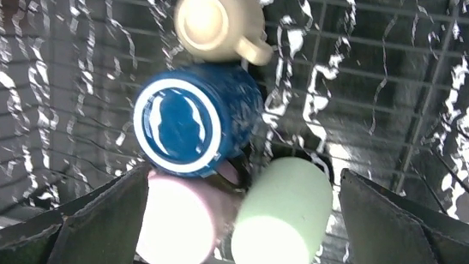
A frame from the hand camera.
1. Within the camera frame, is the beige cup at [219, 19] situated up or down from the pink cup at [189, 213]?
Up.
2. From the gripper's fingertips, is the dark blue cup at [196, 112] at most 70 mm away in a straight line? (yes/no)
No.
3. Which side of the jaws is the pink cup at [189, 213] on in the picture, left or right?
Left.
